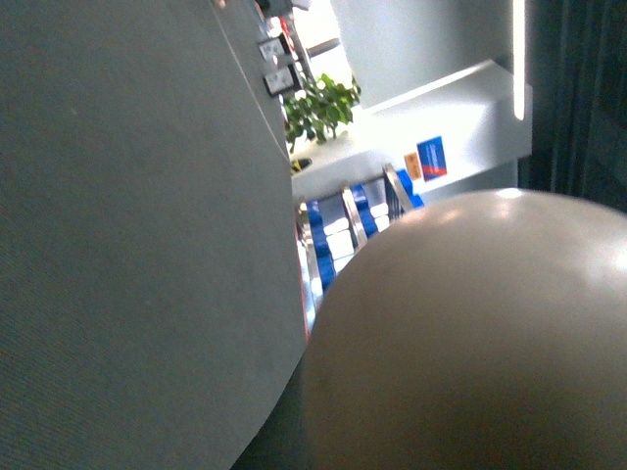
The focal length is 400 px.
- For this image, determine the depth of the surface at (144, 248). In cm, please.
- 38.3 centimeters
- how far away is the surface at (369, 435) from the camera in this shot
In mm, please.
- 77 millimeters
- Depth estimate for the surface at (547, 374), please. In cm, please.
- 6.7 centimeters
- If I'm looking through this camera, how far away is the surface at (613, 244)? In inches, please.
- 3.0 inches
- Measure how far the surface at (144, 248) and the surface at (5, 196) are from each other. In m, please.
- 0.141 meters
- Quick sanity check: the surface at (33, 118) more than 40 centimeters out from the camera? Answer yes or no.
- no
